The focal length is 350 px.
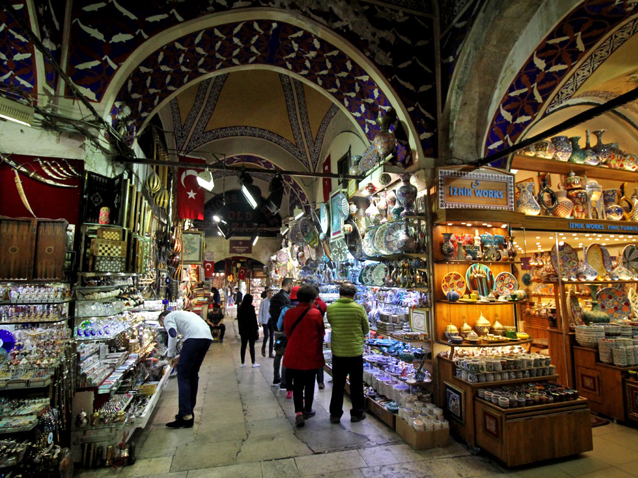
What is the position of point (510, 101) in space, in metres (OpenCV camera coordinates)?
(2.16, -1.56, 3.98)

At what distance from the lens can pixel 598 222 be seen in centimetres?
486

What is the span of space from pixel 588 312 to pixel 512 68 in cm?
324

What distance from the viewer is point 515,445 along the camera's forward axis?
2.87m

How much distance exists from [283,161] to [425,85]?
4.57m

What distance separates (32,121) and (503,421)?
4465 millimetres

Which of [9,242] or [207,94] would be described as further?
[207,94]

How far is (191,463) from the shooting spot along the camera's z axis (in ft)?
9.71

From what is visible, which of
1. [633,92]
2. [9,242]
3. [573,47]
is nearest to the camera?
[633,92]

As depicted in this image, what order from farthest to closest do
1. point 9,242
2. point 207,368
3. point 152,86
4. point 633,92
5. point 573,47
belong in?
1. point 207,368
2. point 152,86
3. point 573,47
4. point 9,242
5. point 633,92

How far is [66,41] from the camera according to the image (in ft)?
11.1

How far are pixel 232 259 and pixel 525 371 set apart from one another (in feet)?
53.9

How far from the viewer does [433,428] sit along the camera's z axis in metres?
3.26

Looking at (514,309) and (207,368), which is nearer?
(514,309)

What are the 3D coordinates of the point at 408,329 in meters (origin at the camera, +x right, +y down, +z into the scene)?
(1.11, 1.13, 4.38)

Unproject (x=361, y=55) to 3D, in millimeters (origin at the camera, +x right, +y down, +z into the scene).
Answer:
(508, -2194, 4205)

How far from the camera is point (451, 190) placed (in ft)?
12.8

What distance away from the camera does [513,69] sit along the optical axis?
3.79 meters

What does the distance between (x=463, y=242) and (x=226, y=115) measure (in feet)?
19.2

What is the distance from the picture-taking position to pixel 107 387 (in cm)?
305

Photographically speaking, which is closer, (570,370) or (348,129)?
(570,370)

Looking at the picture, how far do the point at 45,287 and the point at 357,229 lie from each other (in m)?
3.99

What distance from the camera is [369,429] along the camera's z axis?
3.66 m
